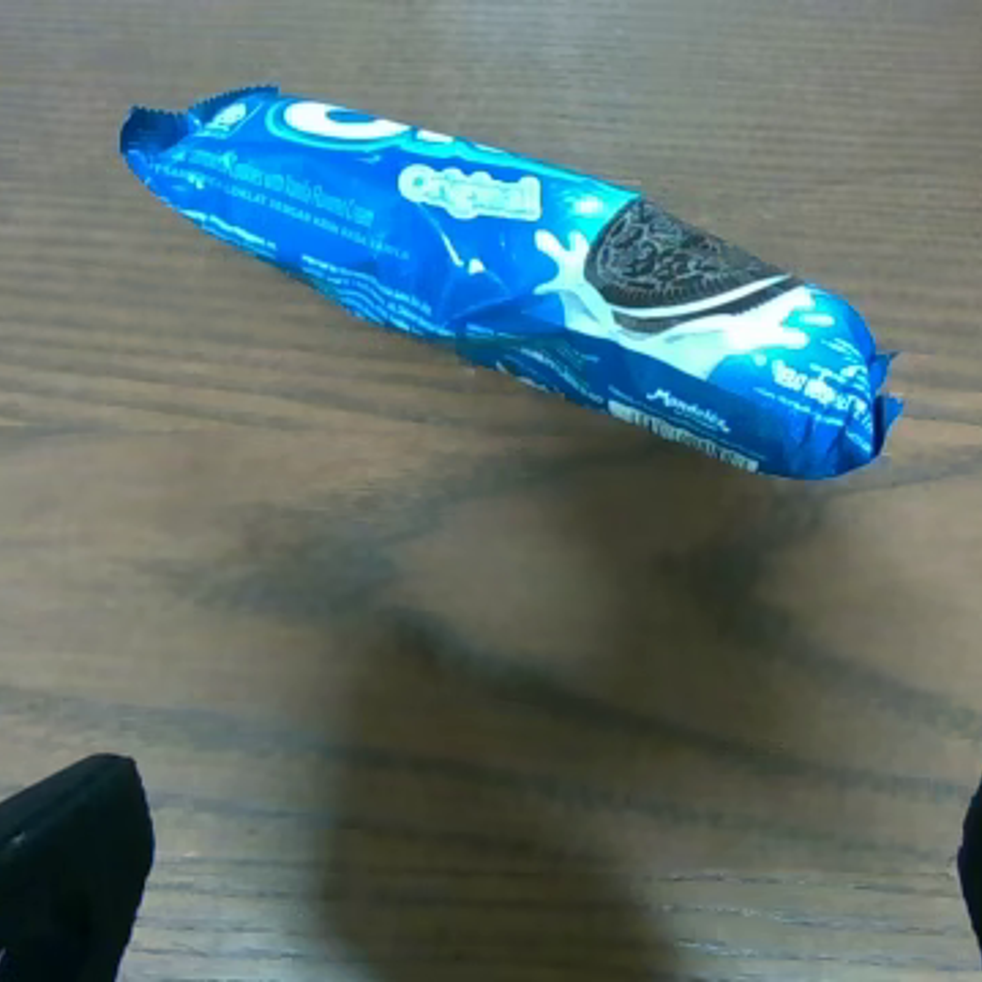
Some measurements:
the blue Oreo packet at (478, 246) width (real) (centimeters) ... 5
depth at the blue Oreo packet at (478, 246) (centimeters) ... 19
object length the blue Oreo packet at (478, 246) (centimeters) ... 18
